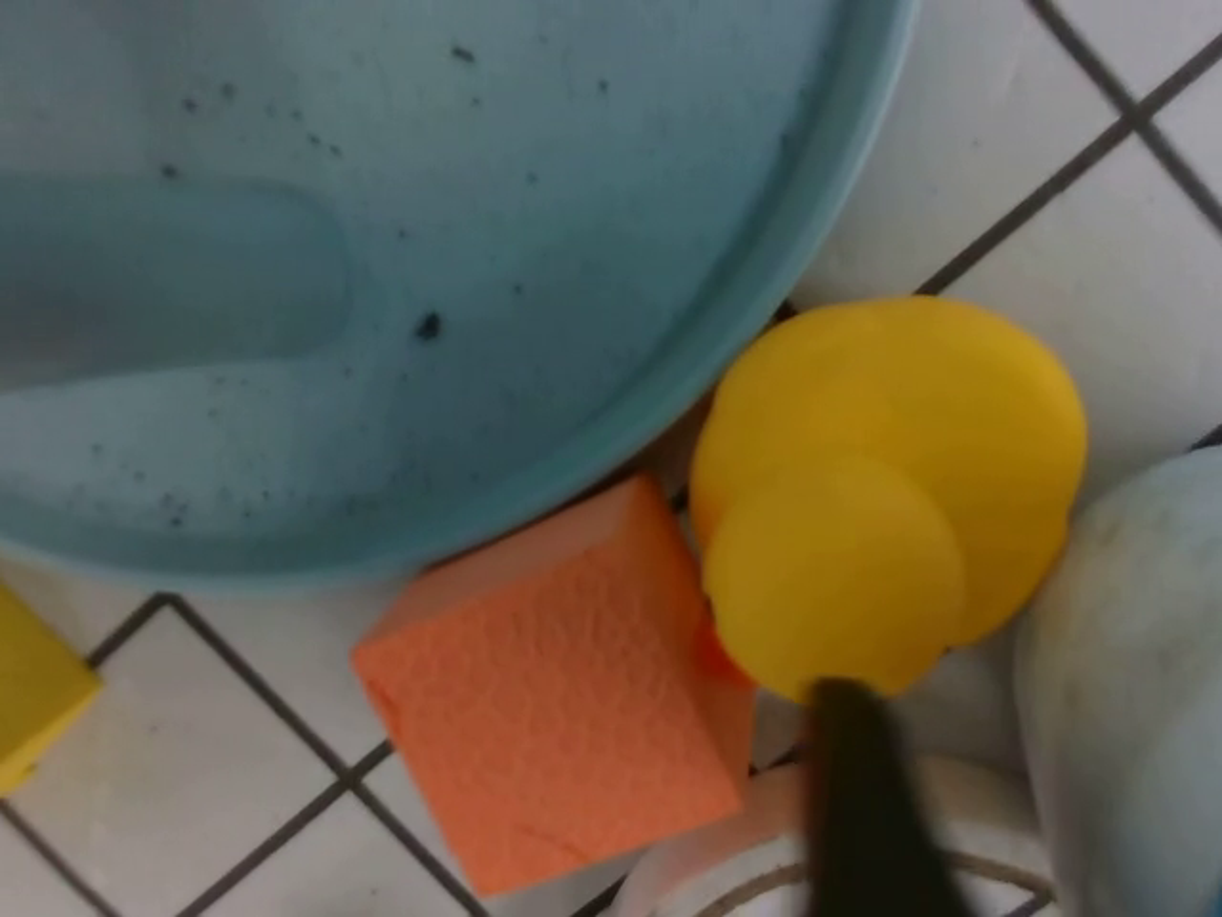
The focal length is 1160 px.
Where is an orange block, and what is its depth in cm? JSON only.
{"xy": [554, 711], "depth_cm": 14.1}
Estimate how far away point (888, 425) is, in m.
0.139
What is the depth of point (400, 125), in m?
0.169
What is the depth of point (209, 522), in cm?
18.1
